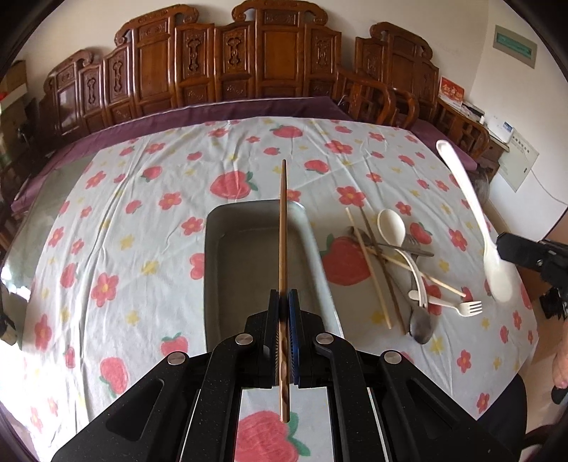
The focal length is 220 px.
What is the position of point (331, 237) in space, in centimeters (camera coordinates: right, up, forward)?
(6.9, 0.6, 31.3)

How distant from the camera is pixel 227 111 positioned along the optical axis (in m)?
0.855

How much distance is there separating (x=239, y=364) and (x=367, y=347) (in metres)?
0.205

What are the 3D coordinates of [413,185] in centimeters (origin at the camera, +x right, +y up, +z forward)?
(29.2, 12.7, 42.1)

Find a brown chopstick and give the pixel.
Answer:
[283,227]

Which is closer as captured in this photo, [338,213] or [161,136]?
[338,213]

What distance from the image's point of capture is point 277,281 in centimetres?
26.5

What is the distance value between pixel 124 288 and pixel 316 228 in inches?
11.56

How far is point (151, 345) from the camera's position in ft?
0.661

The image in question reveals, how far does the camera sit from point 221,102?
955 millimetres

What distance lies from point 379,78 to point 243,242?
4.552ft

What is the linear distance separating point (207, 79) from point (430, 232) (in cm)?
121.4

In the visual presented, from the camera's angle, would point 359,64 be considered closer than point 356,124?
No

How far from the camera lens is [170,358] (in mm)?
64

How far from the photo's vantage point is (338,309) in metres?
0.249

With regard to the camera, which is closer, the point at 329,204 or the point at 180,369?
the point at 180,369

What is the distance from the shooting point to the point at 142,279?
250 millimetres

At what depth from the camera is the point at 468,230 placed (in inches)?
13.97
